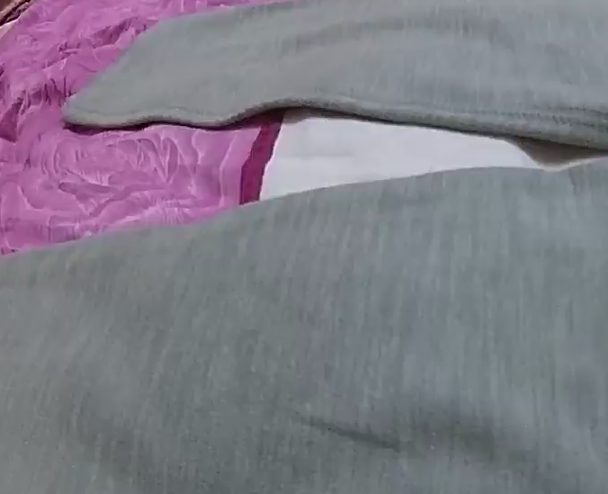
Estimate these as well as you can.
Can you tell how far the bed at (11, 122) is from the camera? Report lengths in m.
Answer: It's 0.276 metres away.
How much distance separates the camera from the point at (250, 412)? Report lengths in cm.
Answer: That's 10.6 centimetres.
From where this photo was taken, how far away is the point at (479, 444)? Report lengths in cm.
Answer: 9.1 centimetres from the camera.
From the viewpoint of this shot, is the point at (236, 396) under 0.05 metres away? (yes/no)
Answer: No.
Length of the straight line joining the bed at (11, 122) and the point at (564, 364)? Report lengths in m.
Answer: Estimated: 0.299 metres.
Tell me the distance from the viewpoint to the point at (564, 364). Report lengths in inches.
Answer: Depth: 4.1 inches.
